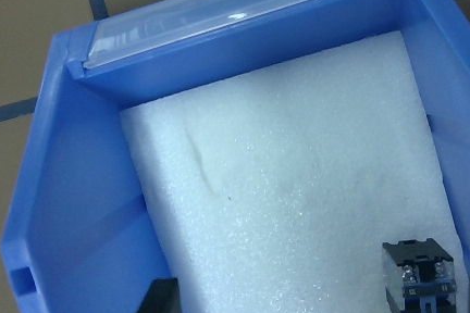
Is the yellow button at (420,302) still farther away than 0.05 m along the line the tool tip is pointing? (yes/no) Yes
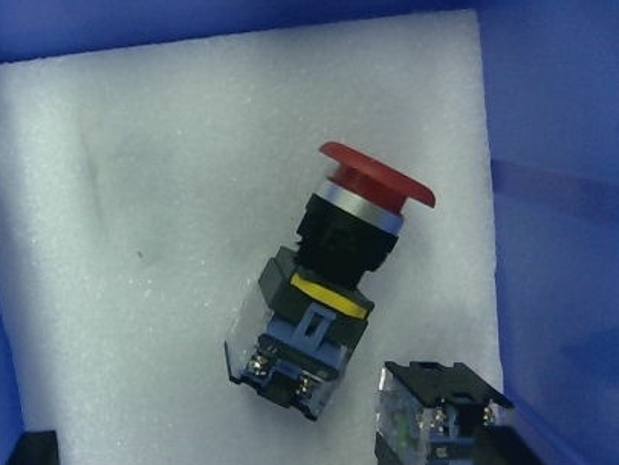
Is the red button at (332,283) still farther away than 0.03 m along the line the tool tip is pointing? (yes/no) Yes
